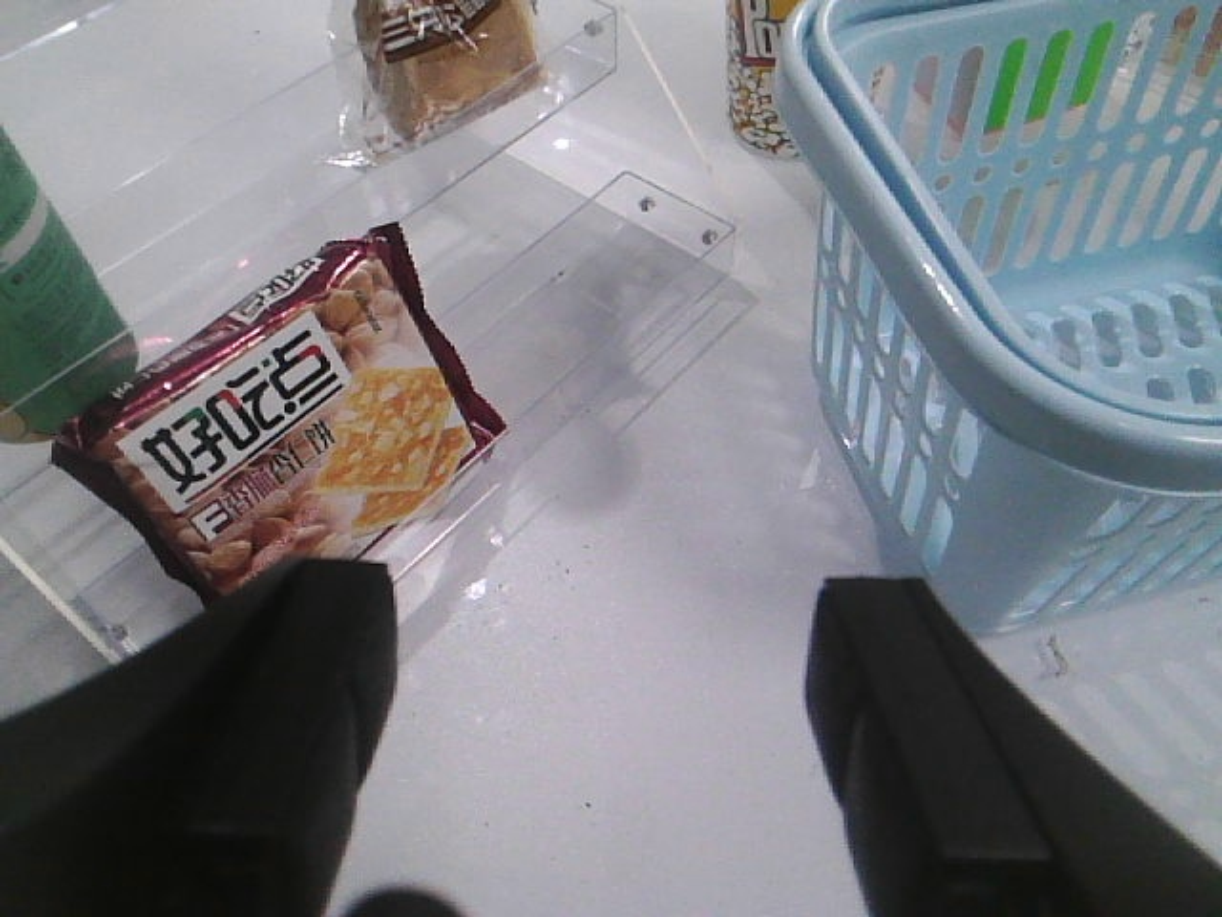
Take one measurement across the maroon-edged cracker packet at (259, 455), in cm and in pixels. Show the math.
Actual span ≈ 13.5 cm
Edge pixels: (142, 530), (443, 338)
Apparent span = √((443 − 142)² + (530 − 338)²) = 357 px
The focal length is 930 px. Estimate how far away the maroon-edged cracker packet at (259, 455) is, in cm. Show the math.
Distance from the camera = focal length × actual span / apparent span = 930 × 13.5 / 357 = 35.2 cm
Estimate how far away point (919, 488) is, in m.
0.359
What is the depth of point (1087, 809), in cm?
7.3
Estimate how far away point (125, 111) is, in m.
0.637
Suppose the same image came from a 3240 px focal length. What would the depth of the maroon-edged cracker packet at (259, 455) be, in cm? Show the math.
Distance from the camera = focal length × actual span / apparent span = 3240 × 13.5 / 357 = 122.5 cm
